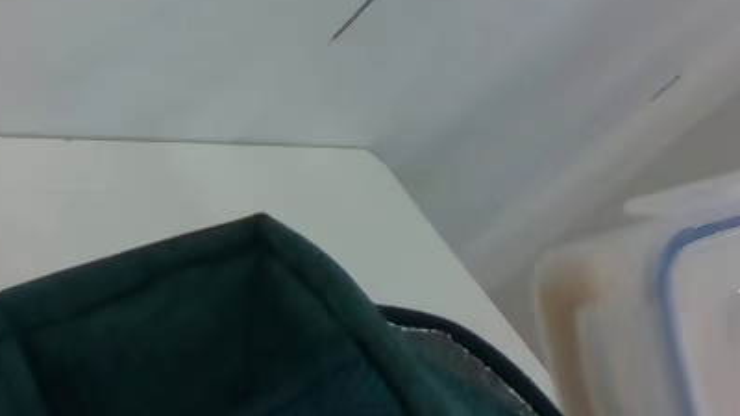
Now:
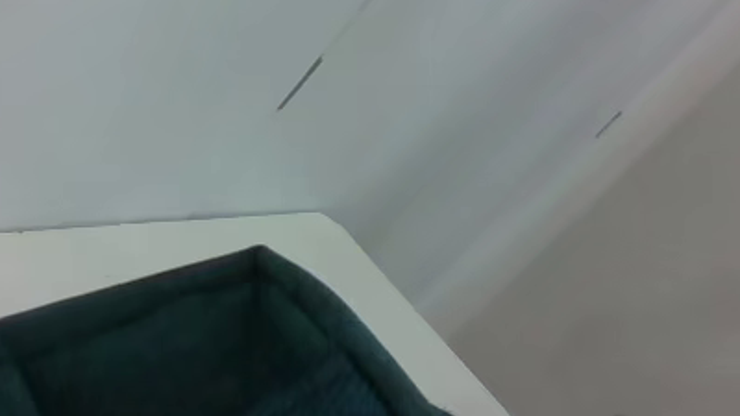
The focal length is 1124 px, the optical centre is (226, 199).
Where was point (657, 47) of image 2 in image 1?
[724, 9]
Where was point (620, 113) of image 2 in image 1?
[679, 77]
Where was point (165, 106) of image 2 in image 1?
[220, 23]
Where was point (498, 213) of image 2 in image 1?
[545, 171]
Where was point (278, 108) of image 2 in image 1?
[333, 36]
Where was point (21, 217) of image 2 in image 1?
[69, 125]
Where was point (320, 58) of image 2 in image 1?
out of view
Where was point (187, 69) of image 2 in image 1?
out of view
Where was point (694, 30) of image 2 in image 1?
out of view
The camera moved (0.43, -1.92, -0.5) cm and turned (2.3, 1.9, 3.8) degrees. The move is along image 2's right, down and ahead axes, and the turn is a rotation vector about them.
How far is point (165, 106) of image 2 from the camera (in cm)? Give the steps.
Same point in image 1: (220, 23)
Lens distortion: small
Corrected for the turn = (220, 23) rotated by (-2.3, -1.9, -3.8) degrees = (173, 71)
Disparity in y = 71 - 106 = -35 px
Pixels from centre = 71 - 199 = -128 px
Depth = (focal length × move down - pixels from centre × move ahead) / disparity = (1124 × (-1.92) - (-128) × (-0.5)) / (-35) = (-2158.08 - 64) / (-35) = -2222.08 / (-35) = 63.5 cm
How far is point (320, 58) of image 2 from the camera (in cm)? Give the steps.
Same point in image 1: out of view, so can't triangulate
Estimated depth ≈ 72.1 cm
